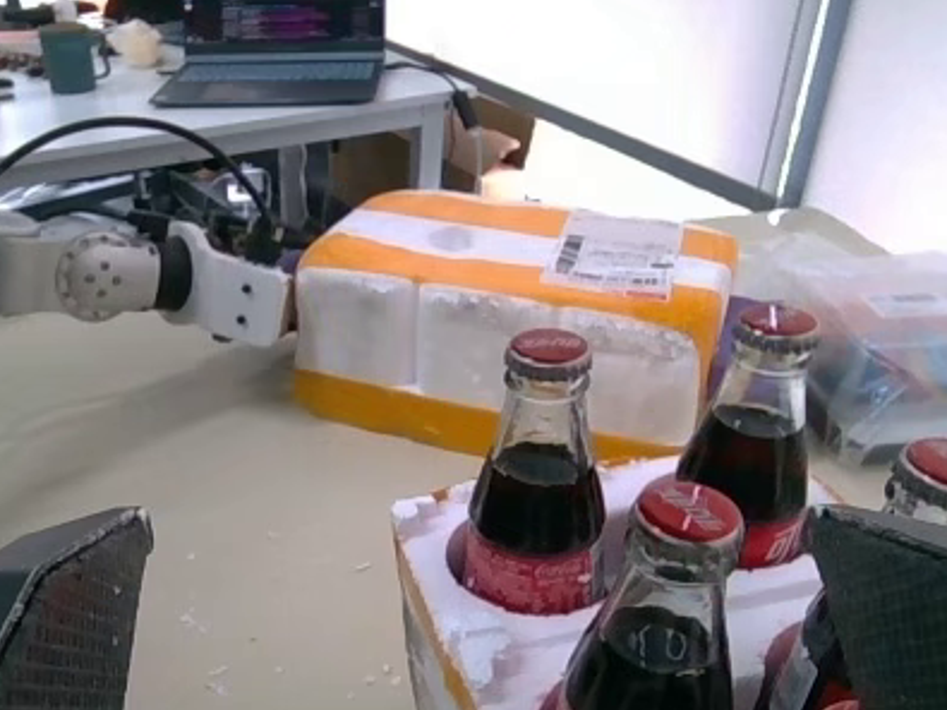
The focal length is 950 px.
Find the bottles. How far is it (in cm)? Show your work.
Pixel: (636, 632)
Opposite edges: (557, 682), (732, 684)
Apparent size = sqrt((732 - 557)**2 + (684 - 682)**2) = 175 px
True size ~ 4.7 cm
Distance = focal length * true size / apparent size = 950 * 4.7 / 175 = 25.5 cm
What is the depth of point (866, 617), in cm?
9.1
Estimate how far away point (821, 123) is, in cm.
105.3
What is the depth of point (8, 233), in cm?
52.0
